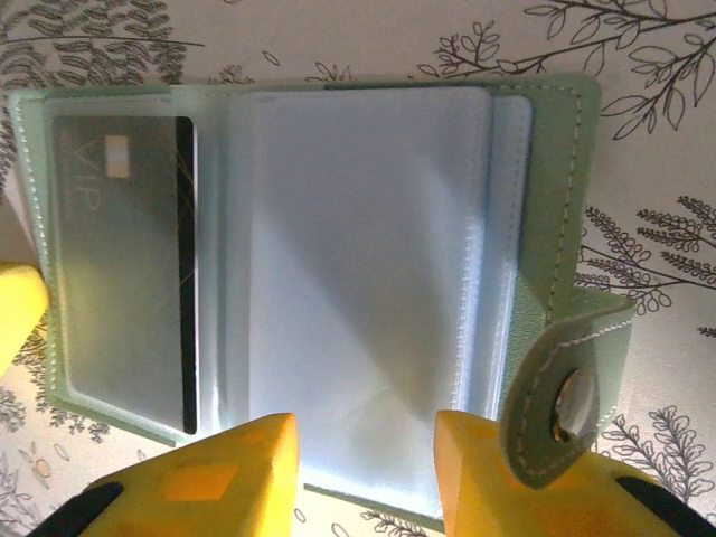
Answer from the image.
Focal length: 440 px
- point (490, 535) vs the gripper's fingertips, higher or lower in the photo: Lower.
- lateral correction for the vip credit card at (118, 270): Left.
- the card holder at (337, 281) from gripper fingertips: 34 mm.
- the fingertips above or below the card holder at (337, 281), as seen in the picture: Below.
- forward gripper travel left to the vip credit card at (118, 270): 43 mm.
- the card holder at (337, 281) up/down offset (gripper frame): 27 mm up.
